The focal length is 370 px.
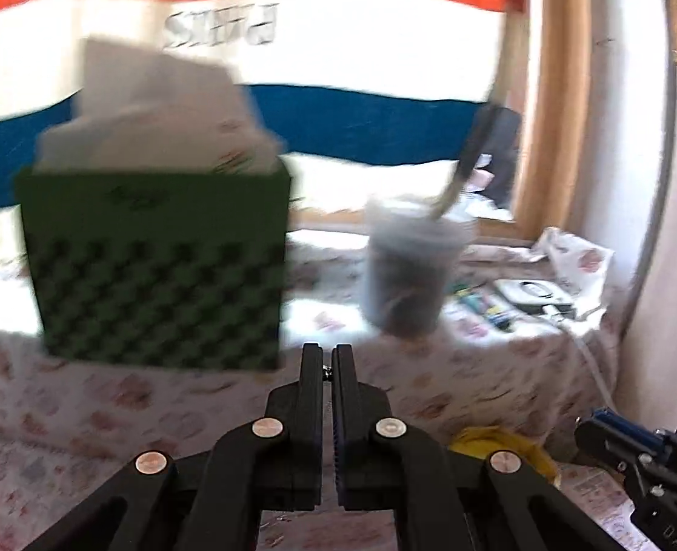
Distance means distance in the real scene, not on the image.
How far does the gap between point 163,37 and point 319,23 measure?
0.15 m

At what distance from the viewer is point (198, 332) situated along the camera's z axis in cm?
22.0

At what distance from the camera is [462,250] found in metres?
0.29

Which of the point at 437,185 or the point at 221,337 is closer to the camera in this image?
the point at 221,337

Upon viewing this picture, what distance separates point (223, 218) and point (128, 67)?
12.9 centimetres

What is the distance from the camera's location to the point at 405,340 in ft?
1.00

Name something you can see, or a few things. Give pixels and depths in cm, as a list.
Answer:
- striped towel (177,35): 26.6 cm
- green checkered box (159,266): 19.5 cm
- yellow-lined box (496,443): 34.7 cm
- translucent cup (411,272): 28.9 cm

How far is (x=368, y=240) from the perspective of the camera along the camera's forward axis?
11.89 inches

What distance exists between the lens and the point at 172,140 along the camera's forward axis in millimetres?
183

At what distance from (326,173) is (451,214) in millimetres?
112

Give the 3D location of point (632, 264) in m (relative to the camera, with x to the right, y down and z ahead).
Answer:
(0.368, -0.009, 0.358)

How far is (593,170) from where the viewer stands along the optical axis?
40.7 cm

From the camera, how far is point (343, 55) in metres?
0.24

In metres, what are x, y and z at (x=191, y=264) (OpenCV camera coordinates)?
(-0.083, -0.006, 0.199)

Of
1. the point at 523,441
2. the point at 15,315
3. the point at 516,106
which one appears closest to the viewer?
the point at 15,315

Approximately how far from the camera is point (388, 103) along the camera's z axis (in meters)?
0.26

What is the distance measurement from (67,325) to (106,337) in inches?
1.17

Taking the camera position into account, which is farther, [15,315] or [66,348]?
[15,315]
